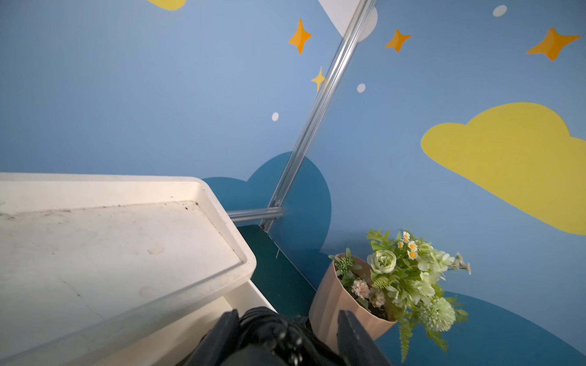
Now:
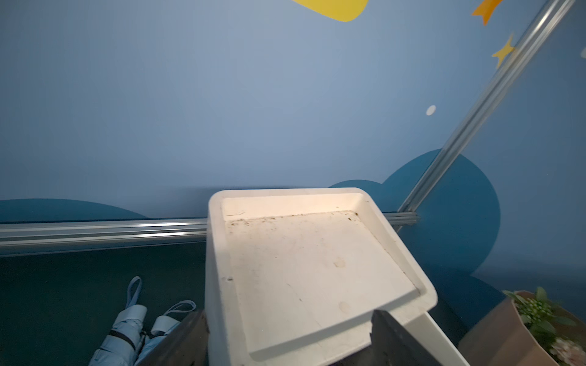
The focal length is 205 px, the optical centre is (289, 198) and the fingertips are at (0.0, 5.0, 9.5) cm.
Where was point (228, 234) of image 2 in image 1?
out of view
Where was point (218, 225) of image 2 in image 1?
out of view
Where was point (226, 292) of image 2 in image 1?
out of view
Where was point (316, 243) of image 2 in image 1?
[130, 233]
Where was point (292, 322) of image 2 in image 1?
[55, 322]
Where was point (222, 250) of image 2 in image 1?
out of view
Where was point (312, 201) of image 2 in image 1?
[131, 190]
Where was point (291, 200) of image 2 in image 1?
[93, 187]
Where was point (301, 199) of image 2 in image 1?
[110, 187]
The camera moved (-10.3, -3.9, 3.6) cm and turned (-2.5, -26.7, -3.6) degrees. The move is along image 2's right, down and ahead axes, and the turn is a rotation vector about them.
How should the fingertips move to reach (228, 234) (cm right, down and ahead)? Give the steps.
In image 1: out of view, so can't triangulate
Depth by eye ≈ 25.5 cm
Right of the camera ≈ -7.6 cm
Down from the camera ≈ 4.1 cm
Offset = (right, down, depth) − fingertips = (-7.6, 4.1, 25.5) − (0.0, 5.0, 9.5) = (-7.6, -0.9, 16.0) cm
Between the fingers? no
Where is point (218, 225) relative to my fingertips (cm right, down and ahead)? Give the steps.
In image 1: out of view, so can't triangulate
Depth by eye ≈ 22.9 cm
Right of the camera ≈ -7.9 cm
Down from the camera ≈ 2.8 cm
Offset = (right, down, depth) − fingertips = (-7.9, 2.8, 22.9) − (0.0, 5.0, 9.5) = (-7.9, -2.2, 13.4) cm
Between the fingers? no
